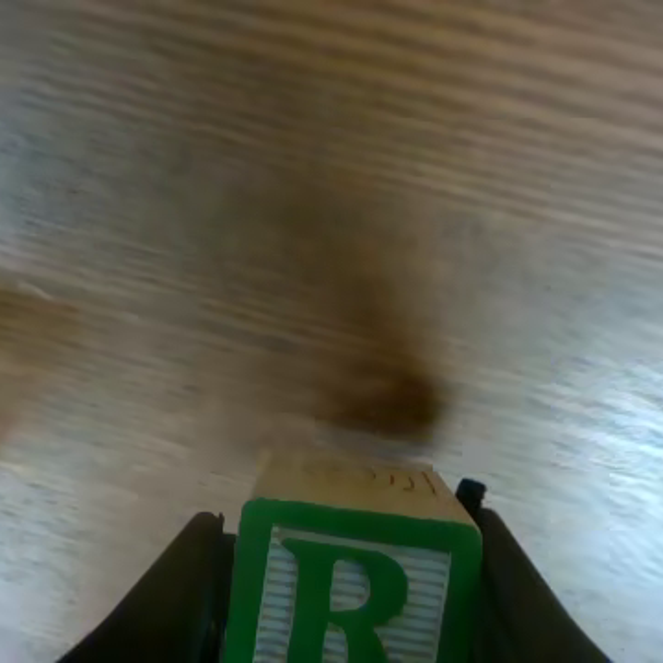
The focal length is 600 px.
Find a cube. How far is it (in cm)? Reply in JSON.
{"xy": [358, 560], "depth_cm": 7.4}
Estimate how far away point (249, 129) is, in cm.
8.6
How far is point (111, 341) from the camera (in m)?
0.107
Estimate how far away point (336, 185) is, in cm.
8.8
